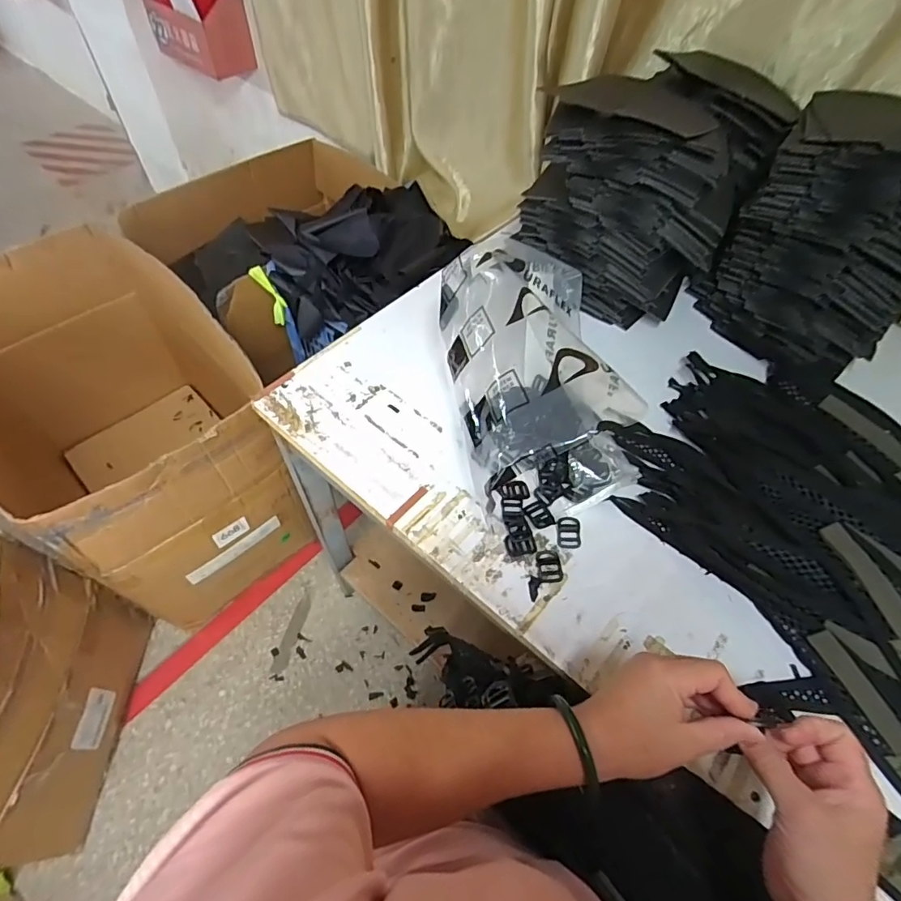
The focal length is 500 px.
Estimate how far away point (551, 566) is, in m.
0.559
